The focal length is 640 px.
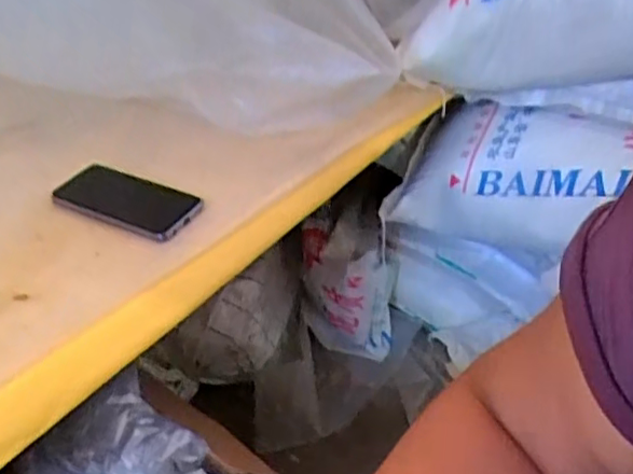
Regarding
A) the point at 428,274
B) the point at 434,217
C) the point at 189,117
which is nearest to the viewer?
the point at 189,117

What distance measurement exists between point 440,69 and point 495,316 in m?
0.472

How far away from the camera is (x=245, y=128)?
826 millimetres

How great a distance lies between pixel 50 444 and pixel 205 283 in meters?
0.303

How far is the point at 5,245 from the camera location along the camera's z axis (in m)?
0.653

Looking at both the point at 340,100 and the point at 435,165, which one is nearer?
the point at 340,100

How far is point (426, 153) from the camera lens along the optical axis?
40.60 inches

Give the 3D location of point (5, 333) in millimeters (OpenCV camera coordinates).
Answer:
(-284, 88, 586)

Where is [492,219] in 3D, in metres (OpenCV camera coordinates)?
(0.278, -0.028, 1.013)

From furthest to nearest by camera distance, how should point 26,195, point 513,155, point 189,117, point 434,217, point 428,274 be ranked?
point 428,274
point 434,217
point 513,155
point 189,117
point 26,195

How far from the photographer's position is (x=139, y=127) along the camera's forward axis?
0.895 m

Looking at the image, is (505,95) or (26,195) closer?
(26,195)

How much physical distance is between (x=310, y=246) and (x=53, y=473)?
2.173 ft

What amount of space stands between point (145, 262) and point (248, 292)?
556 millimetres

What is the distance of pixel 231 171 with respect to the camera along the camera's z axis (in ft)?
2.950

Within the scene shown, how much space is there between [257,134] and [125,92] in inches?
7.84

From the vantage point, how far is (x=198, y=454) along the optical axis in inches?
32.05

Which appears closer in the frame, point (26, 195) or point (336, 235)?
point (26, 195)

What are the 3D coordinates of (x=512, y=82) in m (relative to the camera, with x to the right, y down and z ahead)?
(0.281, -0.222, 0.917)

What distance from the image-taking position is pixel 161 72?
833mm

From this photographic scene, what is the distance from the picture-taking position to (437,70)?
116.1 cm

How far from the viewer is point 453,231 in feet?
3.513

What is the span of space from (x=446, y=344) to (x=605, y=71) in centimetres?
65.7
